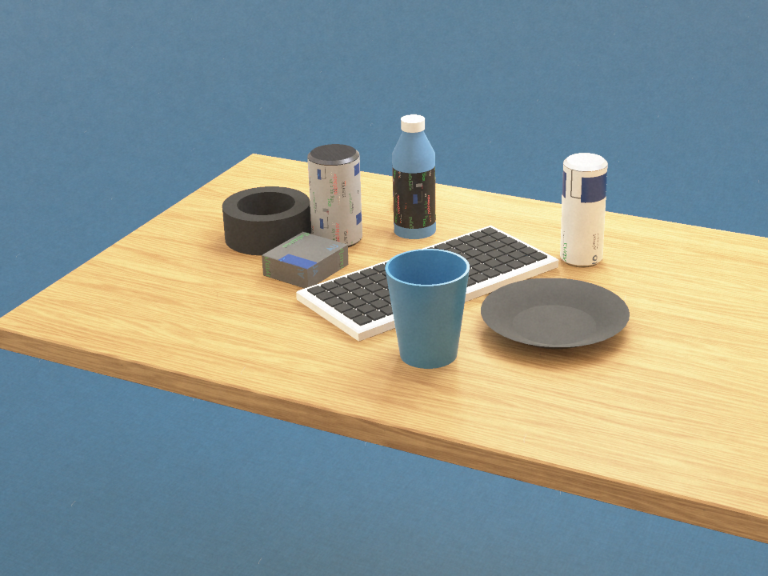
**Question:** The plate at [554, 313] is how far from the camera? In centimeters, please.
**Answer:** roughly 157cm

**Question:** The bottle at [414, 182] is how far from the camera? In centimeters, please.
**Answer:** roughly 174cm

**Question:** The can at [335, 193] is how far from the camera? In centimeters, please.
**Answer:** roughly 171cm

**Question:** The spot at [408, 253] is how far from the camera? In centimeters, please.
**Answer:** roughly 149cm

**Question:** The cup at [427, 306] is how far from the camera? In centimeters, please.
**Answer:** roughly 143cm

